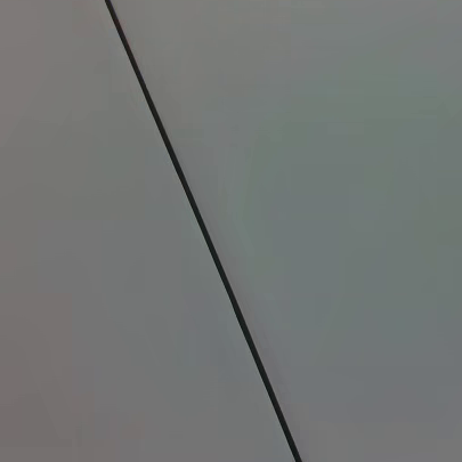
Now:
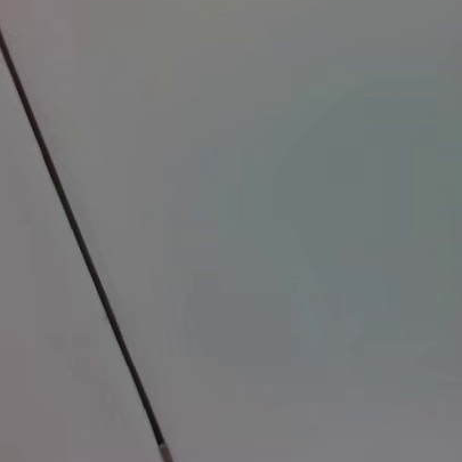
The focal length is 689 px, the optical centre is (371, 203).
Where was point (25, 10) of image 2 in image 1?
[215, 188]
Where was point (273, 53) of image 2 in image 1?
[418, 200]
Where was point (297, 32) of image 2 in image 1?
[438, 180]
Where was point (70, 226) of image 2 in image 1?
[257, 371]
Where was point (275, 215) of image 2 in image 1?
[432, 350]
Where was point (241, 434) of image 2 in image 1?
out of view
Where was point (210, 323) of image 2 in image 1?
[382, 458]
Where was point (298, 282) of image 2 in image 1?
[459, 414]
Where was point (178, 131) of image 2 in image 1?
[342, 279]
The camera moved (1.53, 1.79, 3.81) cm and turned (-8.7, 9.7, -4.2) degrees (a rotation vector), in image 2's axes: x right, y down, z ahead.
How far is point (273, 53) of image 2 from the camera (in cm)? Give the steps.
Match in image 1: (418, 200)
Lens distortion: small
Without the rotation = (418, 200) rotated by (8.7, -9.7, 4.2) degrees = (305, 93)
Parallax in y = 93 - 53 = 40 px
Pixels from centre = 93 - 203 = -110 px
Depth = (focal length * move down - pixels from centre * move ahead) / parallax = (689 * 1.79 - (-110) * 3.81) / 40 = (1233.31 - (-419.1)) / 40 = 1652.41 / 40 = 41.3 cm
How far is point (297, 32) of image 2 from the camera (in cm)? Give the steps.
Match in image 1: (438, 180)
Lens distortion: small
Without the rotation = (438, 180) rotated by (8.7, -9.7, 4.2) degrees = (326, 75)
Parallax in y = 75 - 32 = 43 px
Pixels from centre = 75 - 203 = -128 px
Depth = (focal length * move down - pixels from centre * move ahead) / parallax = (689 * 1.79 - (-128) * 3.81) / 43 = (1233.31 - (-487.68)) / 43 = 1720.99 / 43 = 40.0 cm
